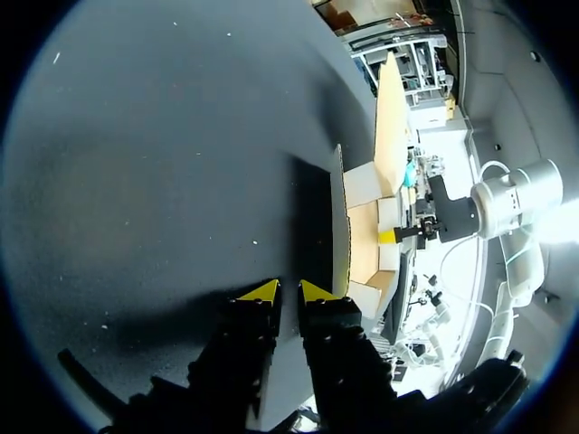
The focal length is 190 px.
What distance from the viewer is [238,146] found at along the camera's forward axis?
0.094 meters

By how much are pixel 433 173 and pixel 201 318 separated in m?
5.468

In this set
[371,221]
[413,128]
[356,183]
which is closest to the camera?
[356,183]

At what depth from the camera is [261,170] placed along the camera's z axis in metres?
0.107

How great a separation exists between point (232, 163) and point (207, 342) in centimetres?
9.0

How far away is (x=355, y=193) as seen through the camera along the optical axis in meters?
0.168

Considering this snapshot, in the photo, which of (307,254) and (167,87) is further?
(307,254)

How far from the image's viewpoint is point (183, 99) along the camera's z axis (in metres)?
0.068

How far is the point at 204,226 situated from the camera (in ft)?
0.255

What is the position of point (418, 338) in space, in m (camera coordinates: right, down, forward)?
(1.295, 1.286, 1.296)

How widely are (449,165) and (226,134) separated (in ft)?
18.339

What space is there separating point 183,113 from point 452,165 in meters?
5.624

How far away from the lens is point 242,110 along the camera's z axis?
9.7 centimetres

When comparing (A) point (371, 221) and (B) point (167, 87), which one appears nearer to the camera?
(B) point (167, 87)

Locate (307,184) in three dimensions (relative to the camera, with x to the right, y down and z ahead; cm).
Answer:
(1.2, -2.1, 14.3)

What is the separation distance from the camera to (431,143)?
3.871 metres

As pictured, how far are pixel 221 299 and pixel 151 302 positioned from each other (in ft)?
0.113

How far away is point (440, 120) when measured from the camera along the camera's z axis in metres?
3.025

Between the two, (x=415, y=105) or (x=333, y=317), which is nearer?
(x=333, y=317)

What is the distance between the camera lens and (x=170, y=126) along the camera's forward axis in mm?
65

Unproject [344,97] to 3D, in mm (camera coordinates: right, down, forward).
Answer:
(81, -177, 246)

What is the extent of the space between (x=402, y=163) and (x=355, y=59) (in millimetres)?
3215

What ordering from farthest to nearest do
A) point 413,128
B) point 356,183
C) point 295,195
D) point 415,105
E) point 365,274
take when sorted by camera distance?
point 415,105 > point 413,128 > point 365,274 > point 356,183 > point 295,195
